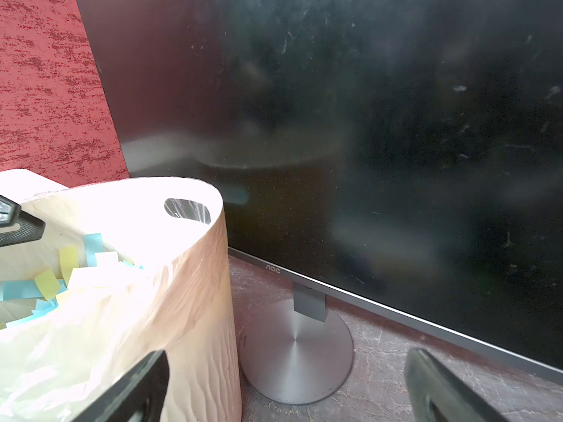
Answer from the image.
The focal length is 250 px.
How much does the wrist need to advance for the fingertips to be even with the end sticky note at [45, 279]?
Answer:
17.9 cm
The end sticky note at [45, 279], relative to the gripper: left side or right side?
Answer:
Left
